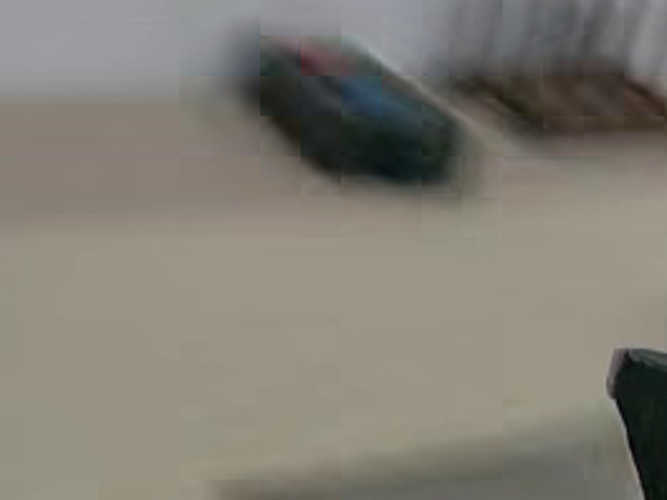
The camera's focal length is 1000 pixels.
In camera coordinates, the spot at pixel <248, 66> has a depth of 76.9 centimetres.
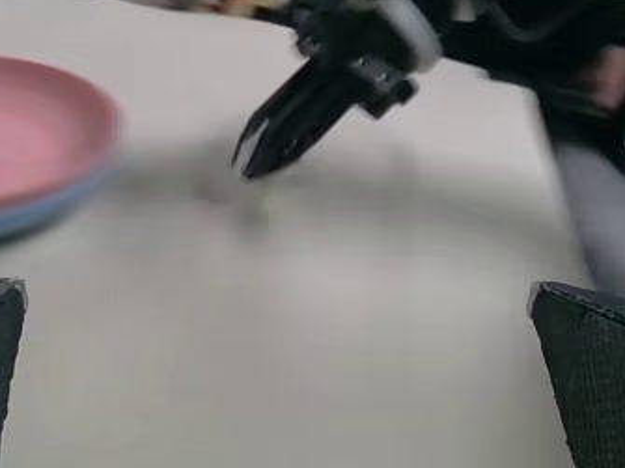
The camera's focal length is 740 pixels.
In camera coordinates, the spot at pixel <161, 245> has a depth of 37.5 centimetres.
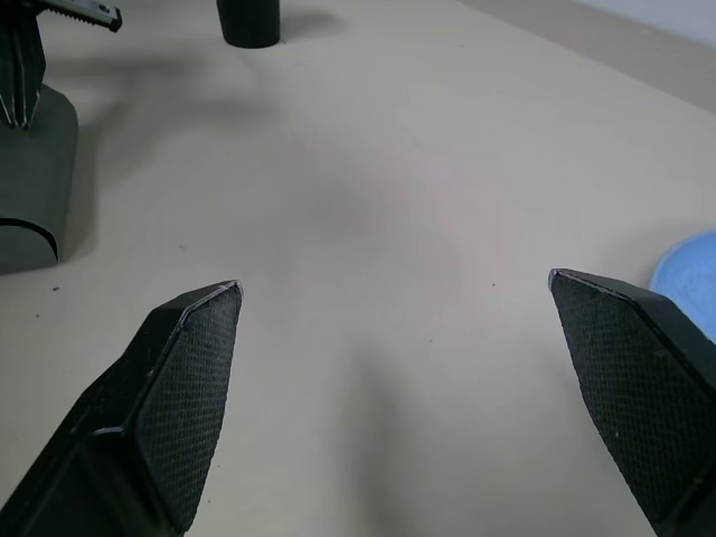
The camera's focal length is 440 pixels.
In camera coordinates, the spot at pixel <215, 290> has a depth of 9.0 centimetres.
